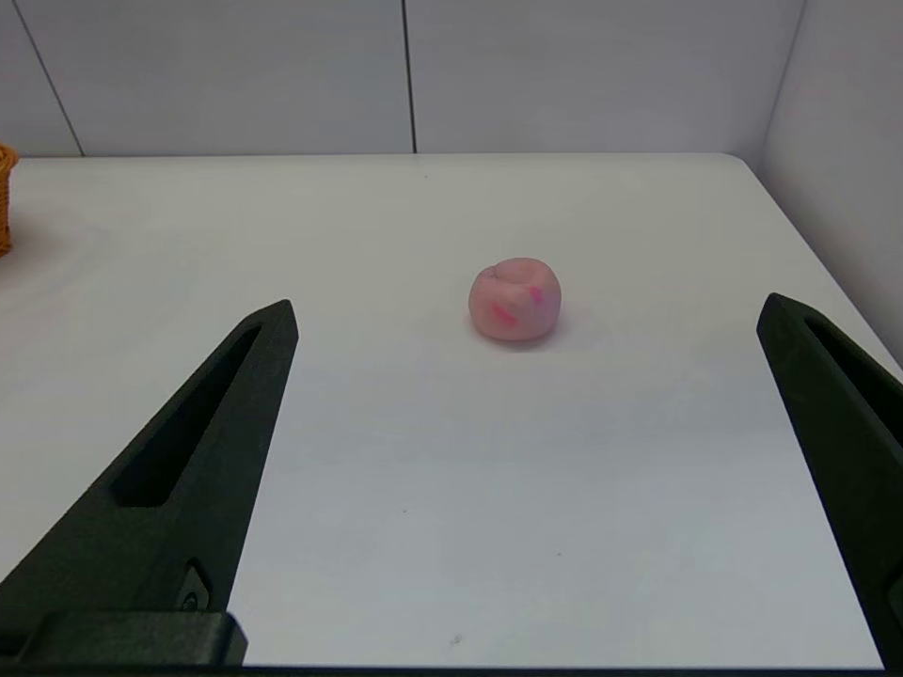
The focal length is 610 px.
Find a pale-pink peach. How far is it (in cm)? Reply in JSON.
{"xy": [517, 288], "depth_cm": 39.2}
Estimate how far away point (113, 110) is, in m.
0.659
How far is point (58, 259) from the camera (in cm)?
52.1
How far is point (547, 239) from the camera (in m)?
0.529
